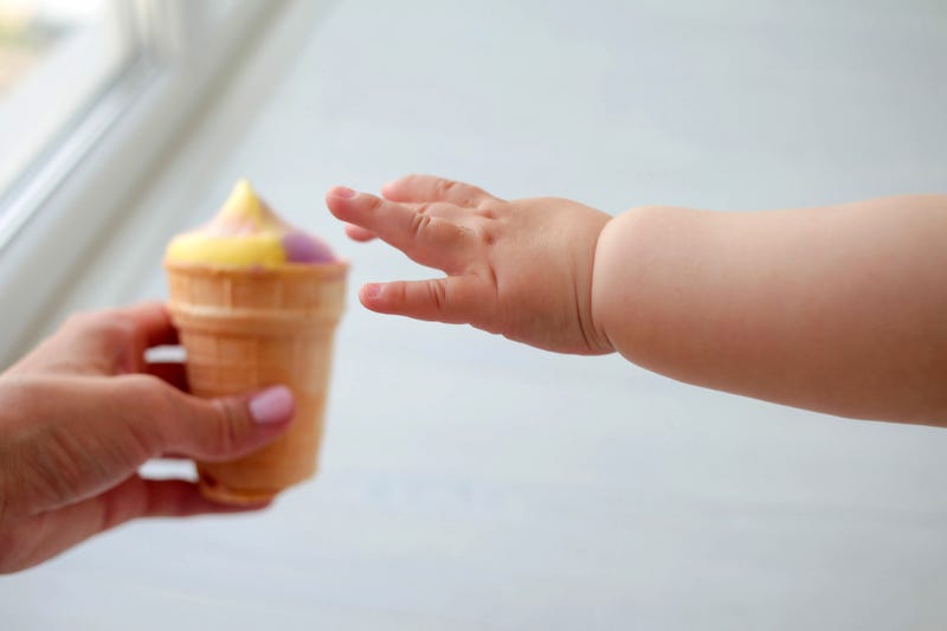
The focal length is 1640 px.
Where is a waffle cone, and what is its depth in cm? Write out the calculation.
Pixel: (259, 356)
Endpoints: (255, 269), (269, 498)
Apparent span = √((269 − 255)² + (498 − 269)²) = 229 px
Real span ≈ 9.0 cm
Distance from the camera = focal length × real span ÷ apparent span = 1640 × 9.0 ÷ 229 = 64.5 cm
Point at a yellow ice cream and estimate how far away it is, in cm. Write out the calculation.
Pixel: (246, 237)
Endpoints: (172, 239), (327, 245)
Apparent span = √((327 − 172)² + (245 − 239)²) = 155 px
Real span ≈ 6.0 cm
Distance from the camera = focal length × real span ÷ apparent span = 1640 × 6.0 ÷ 155 = 63.5 cm
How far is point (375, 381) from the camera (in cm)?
80.1
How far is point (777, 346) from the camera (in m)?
0.517
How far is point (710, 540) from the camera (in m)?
0.709
